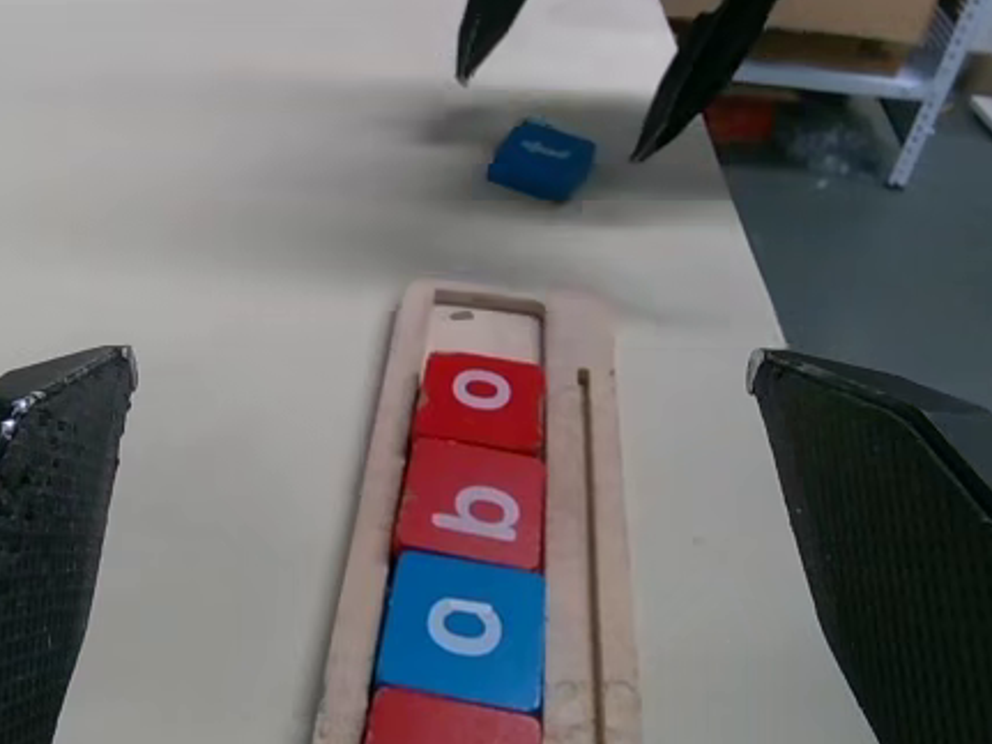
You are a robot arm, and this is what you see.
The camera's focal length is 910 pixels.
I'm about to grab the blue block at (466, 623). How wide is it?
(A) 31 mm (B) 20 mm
A

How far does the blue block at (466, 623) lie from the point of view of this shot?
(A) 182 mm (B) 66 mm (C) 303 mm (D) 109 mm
A

